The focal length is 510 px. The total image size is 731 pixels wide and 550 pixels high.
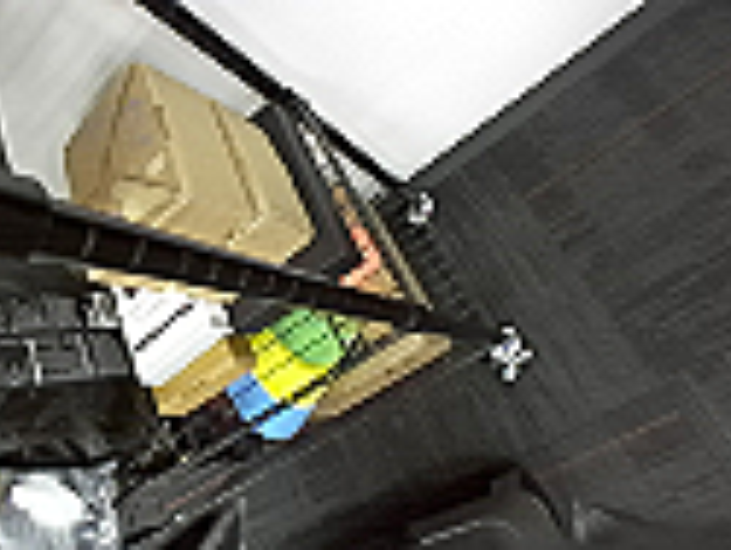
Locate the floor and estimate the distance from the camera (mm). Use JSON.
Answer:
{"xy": [675, 219], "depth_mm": 965}

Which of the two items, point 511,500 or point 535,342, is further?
point 535,342

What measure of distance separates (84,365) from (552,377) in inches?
32.31

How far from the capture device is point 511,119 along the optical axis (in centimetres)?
110.2

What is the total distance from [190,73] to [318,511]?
99.0cm

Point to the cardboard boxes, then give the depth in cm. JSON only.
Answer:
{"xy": [184, 160], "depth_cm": 45.6}

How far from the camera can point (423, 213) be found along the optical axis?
3.528 ft

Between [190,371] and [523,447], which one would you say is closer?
[190,371]

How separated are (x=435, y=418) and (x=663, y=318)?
470 mm

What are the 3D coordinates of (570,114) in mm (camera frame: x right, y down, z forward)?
(414, -327, 1069)

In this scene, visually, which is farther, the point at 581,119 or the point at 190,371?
the point at 581,119

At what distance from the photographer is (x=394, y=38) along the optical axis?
2.481 ft

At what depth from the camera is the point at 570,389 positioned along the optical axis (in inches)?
39.21

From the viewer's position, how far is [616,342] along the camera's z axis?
0.974 metres

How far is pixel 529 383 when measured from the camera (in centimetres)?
103.0

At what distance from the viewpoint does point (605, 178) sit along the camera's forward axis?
102.4cm

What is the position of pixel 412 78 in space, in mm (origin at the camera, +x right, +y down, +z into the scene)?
(76, -324, 852)

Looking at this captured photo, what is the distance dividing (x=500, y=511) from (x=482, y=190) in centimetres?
64.2

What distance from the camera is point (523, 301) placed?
1059mm
